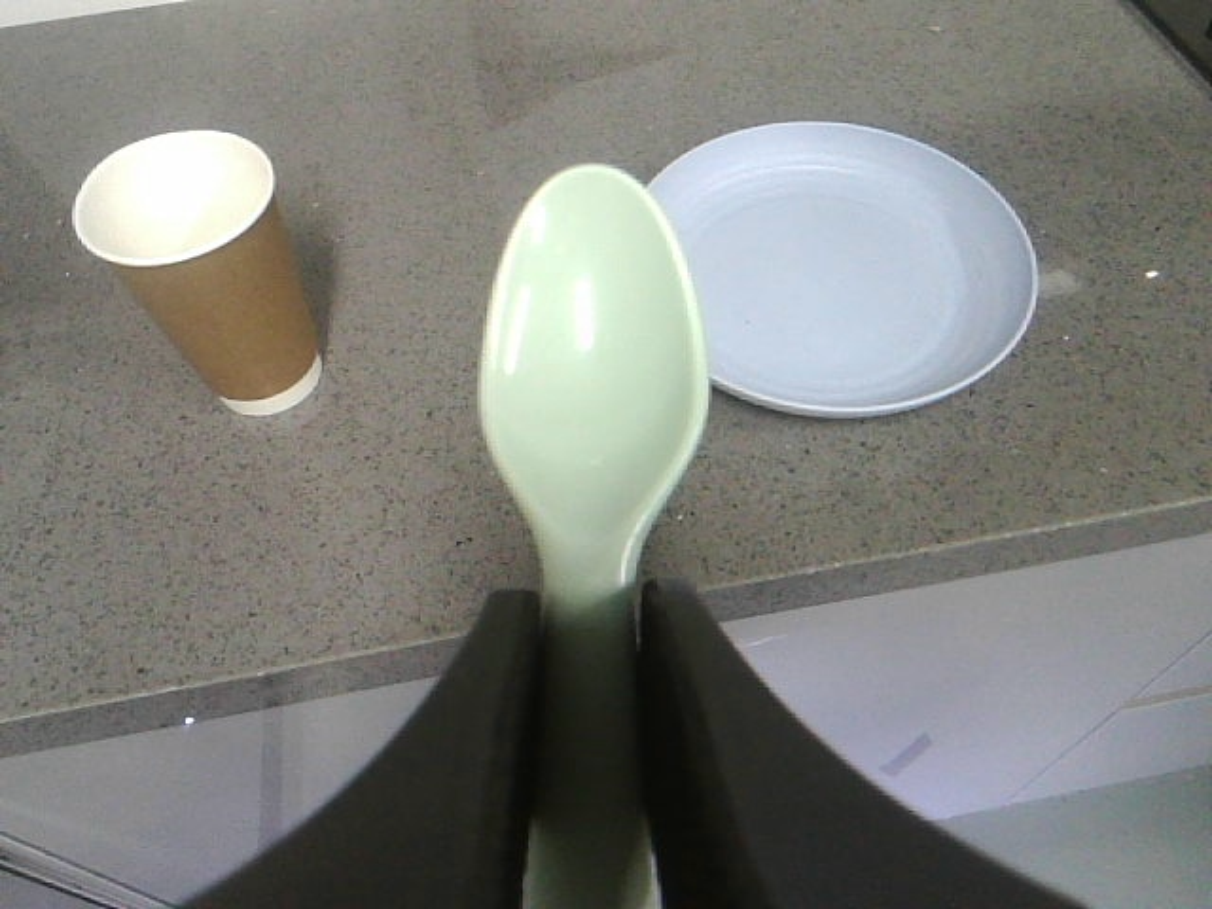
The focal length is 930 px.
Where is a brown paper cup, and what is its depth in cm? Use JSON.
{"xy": [175, 209], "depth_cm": 45.2}
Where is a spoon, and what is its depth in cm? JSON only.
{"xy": [595, 389], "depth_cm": 13.2}
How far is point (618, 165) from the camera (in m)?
0.612
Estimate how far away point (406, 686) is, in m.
0.447
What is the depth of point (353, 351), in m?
0.530
